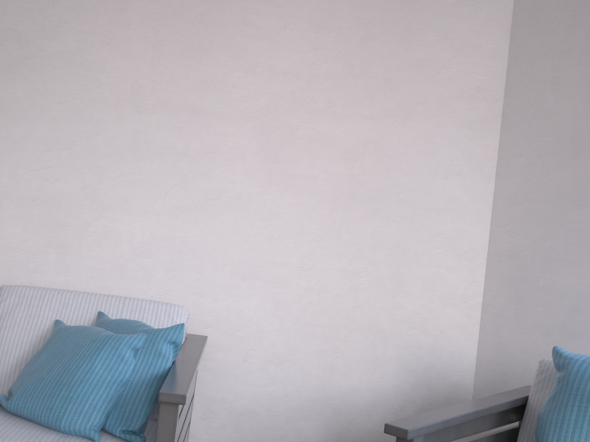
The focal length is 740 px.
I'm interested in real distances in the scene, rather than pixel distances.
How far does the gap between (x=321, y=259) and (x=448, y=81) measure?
32.3 inches

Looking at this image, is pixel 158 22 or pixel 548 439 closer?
pixel 548 439

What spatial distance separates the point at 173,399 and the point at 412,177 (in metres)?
1.33

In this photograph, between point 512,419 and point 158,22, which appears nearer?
point 512,419

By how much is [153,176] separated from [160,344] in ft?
2.54

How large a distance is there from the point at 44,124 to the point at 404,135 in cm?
134

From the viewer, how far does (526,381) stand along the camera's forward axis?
8.59ft

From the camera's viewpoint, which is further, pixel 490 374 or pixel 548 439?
pixel 490 374

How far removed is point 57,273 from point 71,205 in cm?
25

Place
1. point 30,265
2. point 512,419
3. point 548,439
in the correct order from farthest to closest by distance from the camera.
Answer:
point 30,265, point 512,419, point 548,439

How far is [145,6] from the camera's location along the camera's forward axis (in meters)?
2.73

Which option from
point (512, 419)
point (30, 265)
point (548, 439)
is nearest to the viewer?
point (548, 439)

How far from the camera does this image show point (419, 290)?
2747 millimetres

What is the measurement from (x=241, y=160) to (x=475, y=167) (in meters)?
0.88

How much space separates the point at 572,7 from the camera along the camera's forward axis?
2.66m

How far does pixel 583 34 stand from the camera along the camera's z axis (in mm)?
2619

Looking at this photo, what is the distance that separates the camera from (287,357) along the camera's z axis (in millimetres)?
2710

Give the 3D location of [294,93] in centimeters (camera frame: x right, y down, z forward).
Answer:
(0, -48, 275)

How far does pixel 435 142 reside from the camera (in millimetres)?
2771

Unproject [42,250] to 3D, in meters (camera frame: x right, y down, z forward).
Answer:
(-0.93, 0.11, 2.67)

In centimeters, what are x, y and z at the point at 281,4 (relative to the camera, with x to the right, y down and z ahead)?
(-5, -81, 276)

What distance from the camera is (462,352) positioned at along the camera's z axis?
9.02ft

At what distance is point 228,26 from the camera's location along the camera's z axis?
9.00 ft
